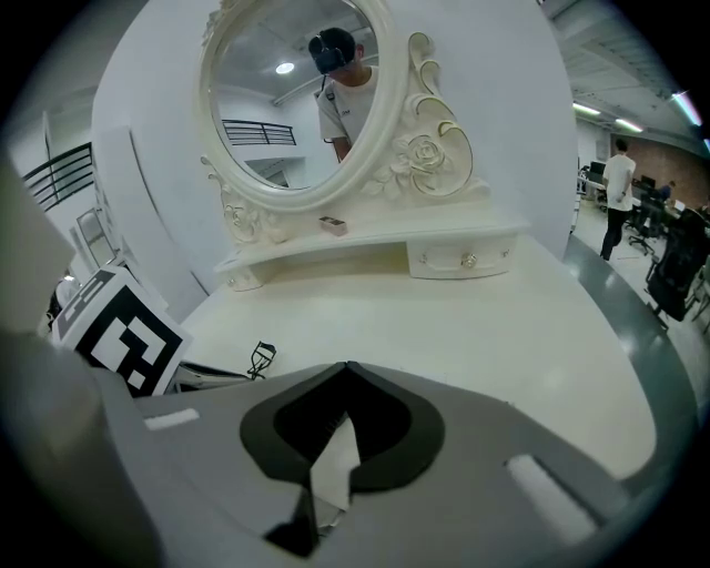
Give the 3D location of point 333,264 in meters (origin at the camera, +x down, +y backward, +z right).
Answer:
(-0.039, -0.415, -0.045)

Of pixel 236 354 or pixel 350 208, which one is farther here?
pixel 350 208

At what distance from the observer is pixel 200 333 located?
1.076 ft

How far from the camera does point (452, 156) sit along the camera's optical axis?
8.85 inches

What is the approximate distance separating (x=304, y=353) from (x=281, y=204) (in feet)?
1.123

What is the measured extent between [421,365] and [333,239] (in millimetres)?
233

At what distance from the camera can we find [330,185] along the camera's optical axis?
31.4 centimetres

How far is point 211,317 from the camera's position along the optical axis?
0.377m

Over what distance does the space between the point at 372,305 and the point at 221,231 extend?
66.5cm

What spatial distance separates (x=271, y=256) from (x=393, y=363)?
313 mm

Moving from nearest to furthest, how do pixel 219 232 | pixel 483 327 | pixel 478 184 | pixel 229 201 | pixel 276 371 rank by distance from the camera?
pixel 483 327 → pixel 276 371 → pixel 478 184 → pixel 229 201 → pixel 219 232

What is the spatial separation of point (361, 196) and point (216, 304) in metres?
0.515

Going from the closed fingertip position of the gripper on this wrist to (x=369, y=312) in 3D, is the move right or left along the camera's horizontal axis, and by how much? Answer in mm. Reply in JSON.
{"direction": "right", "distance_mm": 35}

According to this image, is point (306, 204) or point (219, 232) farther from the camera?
point (219, 232)

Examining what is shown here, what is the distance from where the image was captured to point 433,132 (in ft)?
0.697

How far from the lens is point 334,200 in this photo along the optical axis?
338 mm

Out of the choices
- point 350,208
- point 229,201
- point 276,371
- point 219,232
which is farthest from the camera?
point 219,232

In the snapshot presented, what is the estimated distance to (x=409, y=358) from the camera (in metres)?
0.170

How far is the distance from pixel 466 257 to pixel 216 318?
21.87 inches

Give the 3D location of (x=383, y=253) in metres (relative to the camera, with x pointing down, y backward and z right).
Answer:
(-0.062, -0.381, 0.074)

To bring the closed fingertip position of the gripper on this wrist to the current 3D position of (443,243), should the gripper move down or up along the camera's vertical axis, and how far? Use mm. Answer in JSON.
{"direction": "up", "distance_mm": 105}

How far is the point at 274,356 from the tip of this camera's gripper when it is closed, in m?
0.168

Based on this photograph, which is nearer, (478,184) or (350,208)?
(478,184)

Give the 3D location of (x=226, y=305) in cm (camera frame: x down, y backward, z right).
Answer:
(7.2, -40.7, -35.1)

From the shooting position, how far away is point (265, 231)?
443mm

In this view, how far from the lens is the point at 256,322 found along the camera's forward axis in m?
0.304

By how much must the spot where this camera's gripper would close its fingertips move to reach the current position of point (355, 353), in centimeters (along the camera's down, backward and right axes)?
(3.7, -8.9, 1.2)
